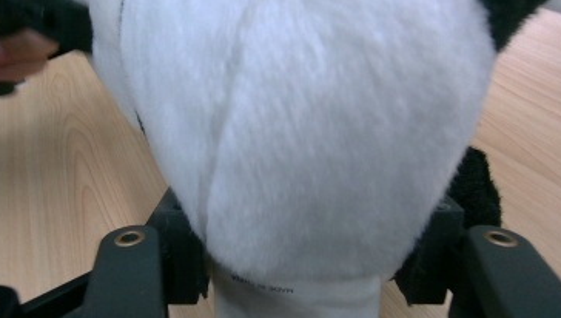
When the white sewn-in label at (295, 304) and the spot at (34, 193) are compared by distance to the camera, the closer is the white sewn-in label at (295, 304).
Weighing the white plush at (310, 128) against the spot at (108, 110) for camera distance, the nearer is the white plush at (310, 128).
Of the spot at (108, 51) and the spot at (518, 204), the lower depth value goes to the spot at (108, 51).
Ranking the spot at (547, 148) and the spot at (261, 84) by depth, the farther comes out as the spot at (547, 148).
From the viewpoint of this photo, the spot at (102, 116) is 0.330 m away.
